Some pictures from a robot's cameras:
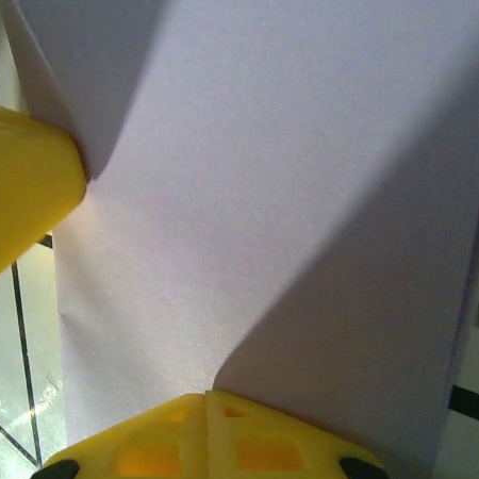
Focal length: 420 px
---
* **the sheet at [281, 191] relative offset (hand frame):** 12 mm to the right / 52 mm up / 1 mm back
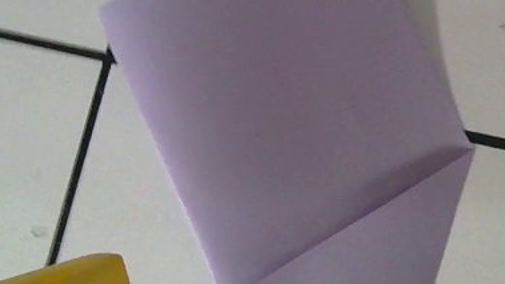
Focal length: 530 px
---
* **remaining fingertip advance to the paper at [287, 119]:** 88 mm
